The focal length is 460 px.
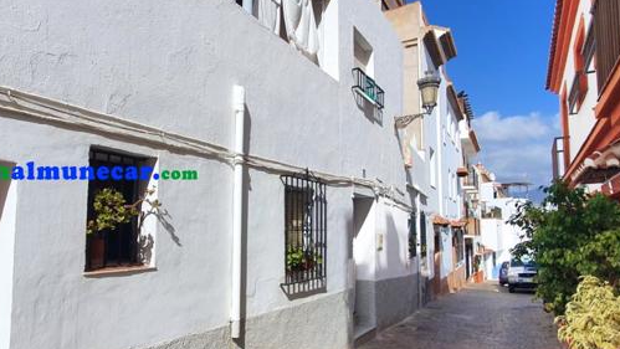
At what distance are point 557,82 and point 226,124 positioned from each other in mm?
12167

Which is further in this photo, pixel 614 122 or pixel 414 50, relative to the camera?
pixel 414 50

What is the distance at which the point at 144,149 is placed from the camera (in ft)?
12.8

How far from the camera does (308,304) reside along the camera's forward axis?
250 inches

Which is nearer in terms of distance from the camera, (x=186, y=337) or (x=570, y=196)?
(x=186, y=337)

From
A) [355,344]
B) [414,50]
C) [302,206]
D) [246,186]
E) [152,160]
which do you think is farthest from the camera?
[414,50]

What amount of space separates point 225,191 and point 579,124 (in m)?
8.57

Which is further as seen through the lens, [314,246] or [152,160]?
[314,246]

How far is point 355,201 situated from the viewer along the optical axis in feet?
30.1

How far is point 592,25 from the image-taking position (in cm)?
742

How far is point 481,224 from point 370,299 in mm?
27477

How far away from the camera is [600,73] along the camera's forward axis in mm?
6697

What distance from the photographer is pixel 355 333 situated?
802 centimetres

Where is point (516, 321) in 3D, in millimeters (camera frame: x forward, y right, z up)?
(11112, 4790, -3465)

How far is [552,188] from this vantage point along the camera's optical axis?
6.84 m

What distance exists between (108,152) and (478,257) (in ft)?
95.6

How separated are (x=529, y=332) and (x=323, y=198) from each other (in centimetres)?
575

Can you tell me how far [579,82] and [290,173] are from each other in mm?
6824

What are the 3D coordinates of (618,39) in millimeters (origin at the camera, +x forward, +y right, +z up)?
(5513, 3357, 1468)

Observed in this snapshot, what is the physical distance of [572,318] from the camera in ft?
12.5

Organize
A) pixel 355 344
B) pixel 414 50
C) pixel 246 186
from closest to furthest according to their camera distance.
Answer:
pixel 246 186, pixel 355 344, pixel 414 50

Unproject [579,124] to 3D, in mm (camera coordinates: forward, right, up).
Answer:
(10317, 5596, 1005)

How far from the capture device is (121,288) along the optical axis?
11.6ft
